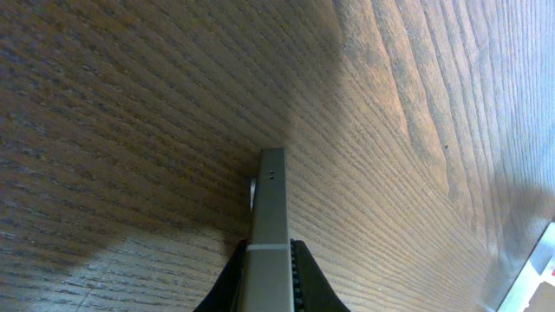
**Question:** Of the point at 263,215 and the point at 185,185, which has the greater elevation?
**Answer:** The point at 263,215

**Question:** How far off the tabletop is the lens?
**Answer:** 8 cm

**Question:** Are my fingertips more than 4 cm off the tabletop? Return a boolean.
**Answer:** False

